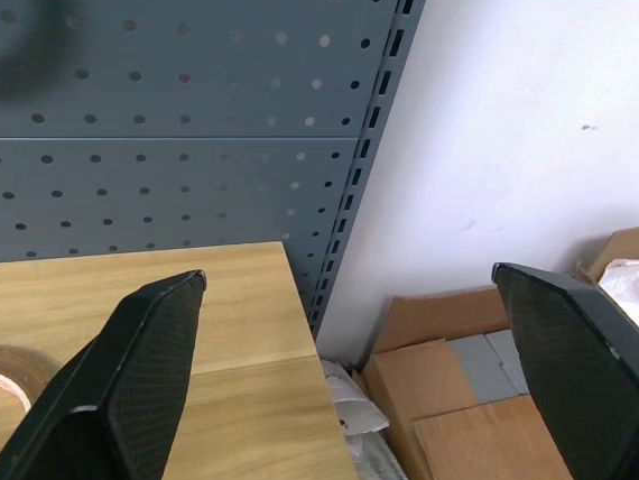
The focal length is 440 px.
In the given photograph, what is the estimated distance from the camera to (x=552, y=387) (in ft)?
0.266

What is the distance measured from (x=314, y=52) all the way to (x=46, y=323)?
22.7 centimetres

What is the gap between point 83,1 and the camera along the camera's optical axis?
0.198 metres

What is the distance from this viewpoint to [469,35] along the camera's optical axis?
0.334 meters

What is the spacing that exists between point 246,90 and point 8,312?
7.78 inches

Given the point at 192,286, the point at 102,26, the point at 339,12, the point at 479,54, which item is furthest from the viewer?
the point at 479,54

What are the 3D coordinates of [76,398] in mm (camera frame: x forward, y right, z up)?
(60, -33, -22)

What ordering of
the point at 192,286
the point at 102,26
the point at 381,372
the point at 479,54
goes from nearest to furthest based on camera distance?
the point at 192,286, the point at 102,26, the point at 479,54, the point at 381,372

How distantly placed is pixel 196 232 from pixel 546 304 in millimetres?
275

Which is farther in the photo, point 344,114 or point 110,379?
point 344,114

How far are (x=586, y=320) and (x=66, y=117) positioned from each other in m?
0.250

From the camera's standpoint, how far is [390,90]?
293 mm

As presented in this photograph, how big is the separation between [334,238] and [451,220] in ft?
0.695

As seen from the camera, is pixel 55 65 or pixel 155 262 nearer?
pixel 55 65

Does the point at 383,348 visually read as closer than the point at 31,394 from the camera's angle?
No

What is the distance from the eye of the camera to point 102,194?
272mm

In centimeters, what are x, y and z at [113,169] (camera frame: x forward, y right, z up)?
(26.1, -12.2, 4.2)

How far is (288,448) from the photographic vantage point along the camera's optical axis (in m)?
0.235

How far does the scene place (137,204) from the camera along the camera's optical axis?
0.288 metres

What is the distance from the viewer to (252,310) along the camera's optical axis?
0.306 metres

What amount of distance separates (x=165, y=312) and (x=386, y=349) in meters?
0.716

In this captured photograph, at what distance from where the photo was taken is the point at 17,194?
0.255m

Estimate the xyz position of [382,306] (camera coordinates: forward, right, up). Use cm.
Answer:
(66.6, 9.5, -10.0)
